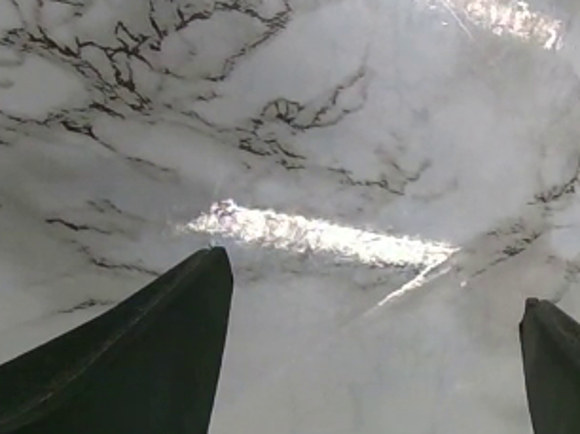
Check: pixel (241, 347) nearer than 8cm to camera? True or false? False.
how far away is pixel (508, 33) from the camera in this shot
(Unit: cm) Roughly 19.2cm.
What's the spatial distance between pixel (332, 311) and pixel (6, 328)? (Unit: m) Roughly 0.080m.
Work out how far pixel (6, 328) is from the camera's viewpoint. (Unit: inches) Roughly 7.1in.
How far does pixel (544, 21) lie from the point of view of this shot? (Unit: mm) Roughly 194mm.
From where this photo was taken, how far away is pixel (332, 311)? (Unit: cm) Roughly 20.5cm.
